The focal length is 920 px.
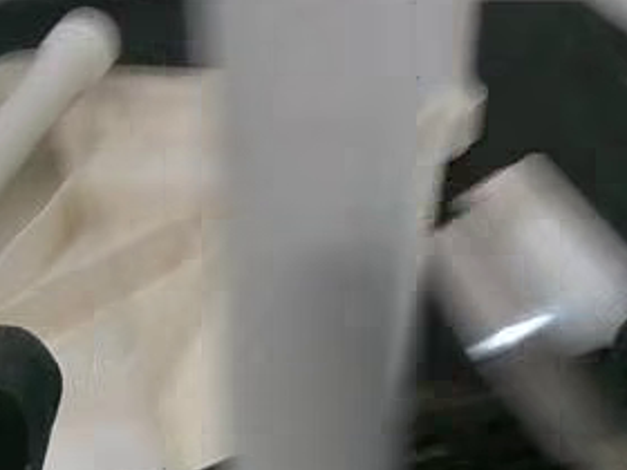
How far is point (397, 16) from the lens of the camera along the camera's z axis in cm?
12.1

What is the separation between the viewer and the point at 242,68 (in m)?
0.126

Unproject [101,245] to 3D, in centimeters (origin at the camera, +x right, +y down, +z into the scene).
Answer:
(-12.2, 0.6, 52.3)

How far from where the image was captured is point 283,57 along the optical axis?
0.409 feet

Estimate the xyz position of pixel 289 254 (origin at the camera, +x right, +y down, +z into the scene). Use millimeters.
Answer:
(-4, 3, 138)

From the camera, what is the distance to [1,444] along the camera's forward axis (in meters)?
0.082

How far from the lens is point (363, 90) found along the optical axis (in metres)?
0.126

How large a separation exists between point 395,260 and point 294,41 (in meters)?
0.037

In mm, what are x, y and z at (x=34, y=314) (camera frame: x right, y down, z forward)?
(-147, 42, 475)

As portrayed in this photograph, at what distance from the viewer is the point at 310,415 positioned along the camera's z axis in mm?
154

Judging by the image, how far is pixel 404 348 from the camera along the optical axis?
0.494ft

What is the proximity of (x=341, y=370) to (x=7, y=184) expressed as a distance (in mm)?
473

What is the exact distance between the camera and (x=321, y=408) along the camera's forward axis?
15.3 centimetres

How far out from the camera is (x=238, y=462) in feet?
0.530
